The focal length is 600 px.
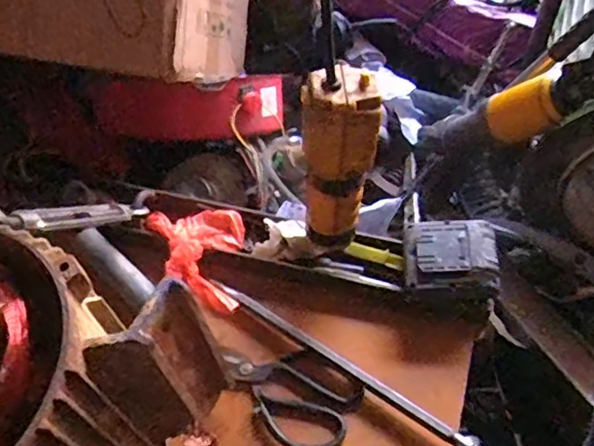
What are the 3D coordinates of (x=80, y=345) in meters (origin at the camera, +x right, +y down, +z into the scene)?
(-0.141, 0.080, 0.401)

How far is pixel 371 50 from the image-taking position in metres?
0.993

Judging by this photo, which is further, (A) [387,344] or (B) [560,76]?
(B) [560,76]

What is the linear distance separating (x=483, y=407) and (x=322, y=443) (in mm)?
272

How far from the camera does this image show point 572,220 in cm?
79.8

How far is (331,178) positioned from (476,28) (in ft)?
1.871

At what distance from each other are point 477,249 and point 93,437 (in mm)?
384

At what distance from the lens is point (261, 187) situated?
760 millimetres

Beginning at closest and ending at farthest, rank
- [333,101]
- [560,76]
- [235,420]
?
[333,101], [235,420], [560,76]

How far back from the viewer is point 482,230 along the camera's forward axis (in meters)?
0.601

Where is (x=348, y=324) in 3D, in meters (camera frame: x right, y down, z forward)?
(0.054, 0.107, 0.629)

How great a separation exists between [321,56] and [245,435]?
63.4 cm

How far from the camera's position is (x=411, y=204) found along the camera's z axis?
83.8 centimetres

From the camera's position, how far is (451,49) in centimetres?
96.6

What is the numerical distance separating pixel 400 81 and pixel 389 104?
43 mm

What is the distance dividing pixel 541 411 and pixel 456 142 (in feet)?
1.262

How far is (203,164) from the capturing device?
2.695ft

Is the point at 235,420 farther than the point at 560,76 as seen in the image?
No

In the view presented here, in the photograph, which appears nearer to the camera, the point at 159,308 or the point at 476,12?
the point at 159,308

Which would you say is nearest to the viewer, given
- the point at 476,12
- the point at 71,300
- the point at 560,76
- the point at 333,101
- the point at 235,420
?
the point at 71,300

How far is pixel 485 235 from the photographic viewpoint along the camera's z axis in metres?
0.598

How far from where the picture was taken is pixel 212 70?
0.817 meters

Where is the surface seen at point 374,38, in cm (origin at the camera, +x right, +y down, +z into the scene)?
(13.2, -31.4, 101.1)
